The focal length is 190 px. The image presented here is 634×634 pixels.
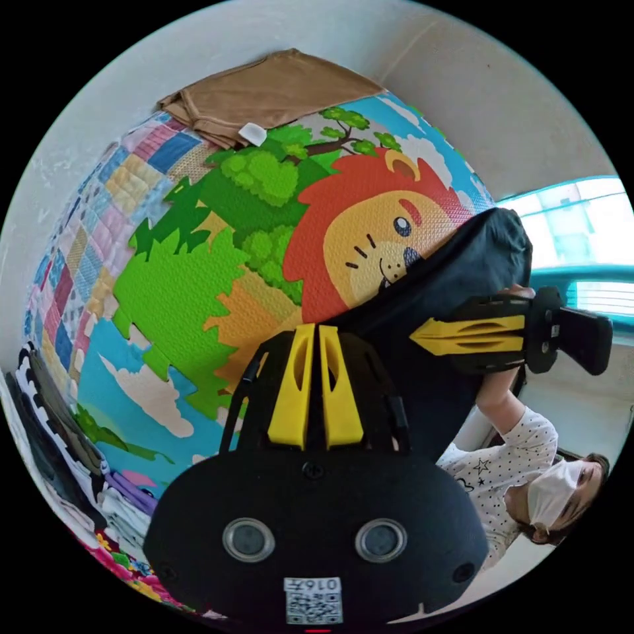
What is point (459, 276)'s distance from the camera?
0.844 feet

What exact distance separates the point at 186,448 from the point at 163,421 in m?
0.055

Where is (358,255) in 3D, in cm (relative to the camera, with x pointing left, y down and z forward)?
(-5.3, -9.0, 23.5)

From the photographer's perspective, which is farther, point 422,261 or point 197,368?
point 422,261

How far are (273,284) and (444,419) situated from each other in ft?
1.230

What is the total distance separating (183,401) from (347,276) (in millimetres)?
276

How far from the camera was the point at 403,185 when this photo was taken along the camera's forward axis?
24.3 centimetres

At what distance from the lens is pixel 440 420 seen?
0.890 feet

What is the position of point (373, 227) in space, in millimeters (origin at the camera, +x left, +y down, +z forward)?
(-78, -135, 237)

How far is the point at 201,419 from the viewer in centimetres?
20.4

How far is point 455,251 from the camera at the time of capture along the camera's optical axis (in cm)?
26.2

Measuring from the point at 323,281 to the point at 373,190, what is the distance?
16.8 centimetres

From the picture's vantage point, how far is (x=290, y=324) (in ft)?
0.730

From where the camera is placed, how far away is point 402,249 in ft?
0.815

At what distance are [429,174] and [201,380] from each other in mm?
515

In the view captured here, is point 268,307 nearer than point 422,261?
Yes

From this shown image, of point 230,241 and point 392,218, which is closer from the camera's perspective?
point 230,241

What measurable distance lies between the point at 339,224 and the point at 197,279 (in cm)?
19.4

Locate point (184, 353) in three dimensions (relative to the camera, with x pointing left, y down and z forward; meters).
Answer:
(0.167, 0.039, 0.195)

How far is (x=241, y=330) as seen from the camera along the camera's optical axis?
211 mm

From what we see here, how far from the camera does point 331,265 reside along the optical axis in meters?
0.229
